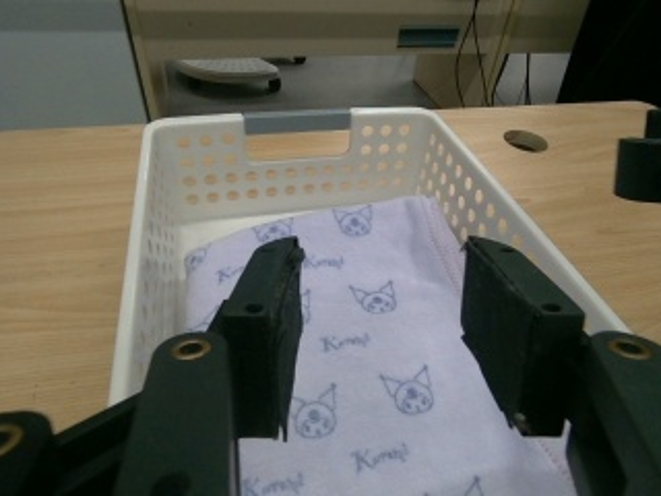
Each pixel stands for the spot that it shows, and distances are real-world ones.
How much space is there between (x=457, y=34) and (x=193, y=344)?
1648 mm

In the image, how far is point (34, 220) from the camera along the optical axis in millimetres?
344

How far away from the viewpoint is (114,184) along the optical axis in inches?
15.13

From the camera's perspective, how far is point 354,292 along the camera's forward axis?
273 millimetres

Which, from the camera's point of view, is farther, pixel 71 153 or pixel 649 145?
pixel 71 153

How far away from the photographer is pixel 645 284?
33.4 centimetres

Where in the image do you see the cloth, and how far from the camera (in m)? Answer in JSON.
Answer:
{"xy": [385, 342], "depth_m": 0.256}

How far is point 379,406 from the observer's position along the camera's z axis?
0.761 ft

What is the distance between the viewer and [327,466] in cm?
20.9

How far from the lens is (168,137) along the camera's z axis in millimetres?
305

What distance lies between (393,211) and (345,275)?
6.2 cm

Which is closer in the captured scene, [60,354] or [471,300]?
[471,300]

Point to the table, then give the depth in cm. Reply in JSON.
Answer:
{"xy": [11, 271], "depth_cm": 30.3}

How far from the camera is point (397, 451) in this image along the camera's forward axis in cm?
21.6

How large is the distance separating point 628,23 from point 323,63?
1290 mm

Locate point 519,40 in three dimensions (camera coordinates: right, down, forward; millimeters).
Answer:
(672, -739, 1571)

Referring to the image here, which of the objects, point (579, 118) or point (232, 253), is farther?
point (579, 118)

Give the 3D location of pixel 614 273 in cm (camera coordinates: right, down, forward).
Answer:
(21.9, 2.0, 34.0)

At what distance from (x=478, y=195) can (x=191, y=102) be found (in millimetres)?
1684

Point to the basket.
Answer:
(155,257)
